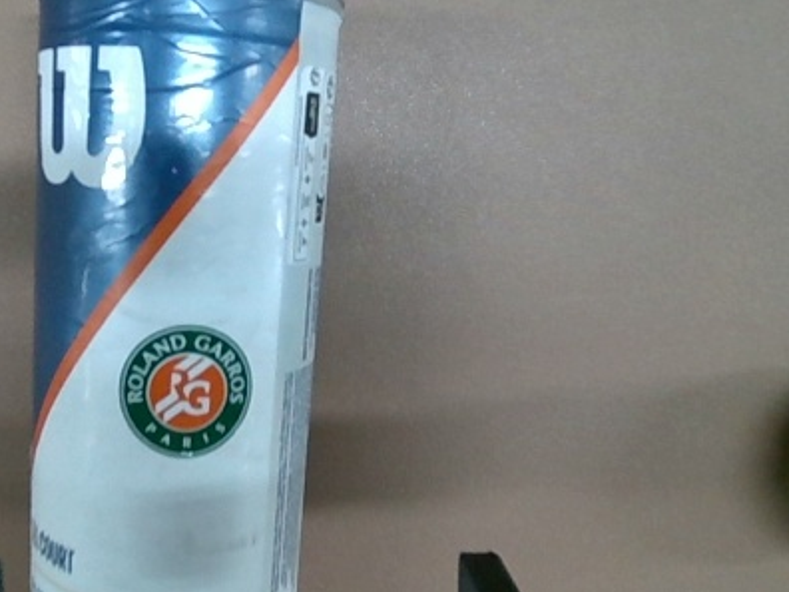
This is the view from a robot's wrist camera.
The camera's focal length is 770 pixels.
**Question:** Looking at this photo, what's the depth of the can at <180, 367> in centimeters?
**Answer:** 17.3 centimeters

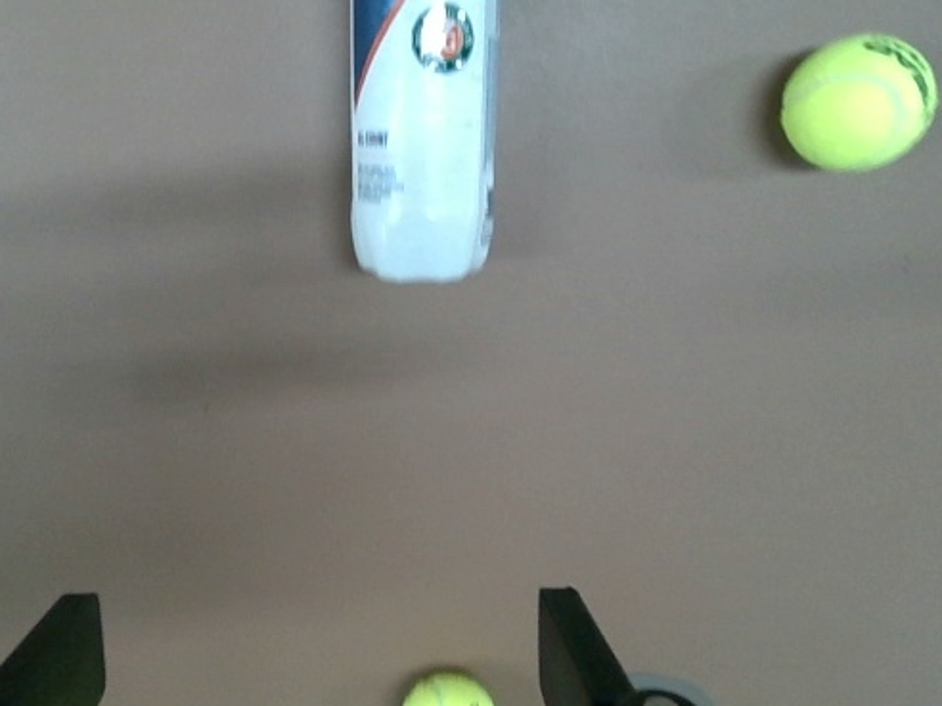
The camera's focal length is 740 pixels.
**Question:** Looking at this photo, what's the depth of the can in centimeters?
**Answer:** 34.1 centimeters

